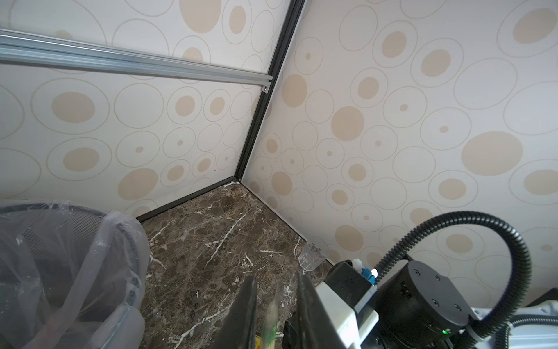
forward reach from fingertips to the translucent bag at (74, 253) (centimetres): 15
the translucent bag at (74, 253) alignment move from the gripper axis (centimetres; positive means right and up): [-31, -15]
